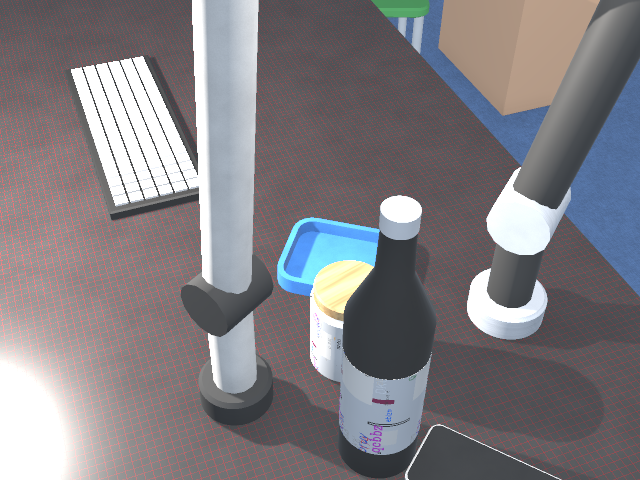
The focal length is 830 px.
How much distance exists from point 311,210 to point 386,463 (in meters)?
0.390

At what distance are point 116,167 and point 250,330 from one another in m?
0.431

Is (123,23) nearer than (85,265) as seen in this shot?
No

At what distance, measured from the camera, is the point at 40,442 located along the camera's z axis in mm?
803

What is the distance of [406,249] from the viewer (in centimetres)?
61.0

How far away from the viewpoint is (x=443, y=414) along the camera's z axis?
83.2cm

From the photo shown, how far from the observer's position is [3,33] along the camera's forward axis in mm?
1376

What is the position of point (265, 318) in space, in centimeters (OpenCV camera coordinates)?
(-6.1, 8.7, 92.3)

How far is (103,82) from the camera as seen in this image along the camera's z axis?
124.0 centimetres

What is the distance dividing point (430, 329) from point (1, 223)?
2.023ft

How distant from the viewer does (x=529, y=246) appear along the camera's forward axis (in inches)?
31.93

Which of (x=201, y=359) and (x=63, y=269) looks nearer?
(x=201, y=359)

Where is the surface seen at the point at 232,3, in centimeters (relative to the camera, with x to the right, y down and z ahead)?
(-5.4, -14.6, 51.2)

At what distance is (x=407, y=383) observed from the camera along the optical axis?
68.4 cm

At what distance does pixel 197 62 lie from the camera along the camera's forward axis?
0.553 m

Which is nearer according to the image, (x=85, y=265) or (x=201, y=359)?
(x=201, y=359)

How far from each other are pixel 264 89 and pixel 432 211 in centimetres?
36.1
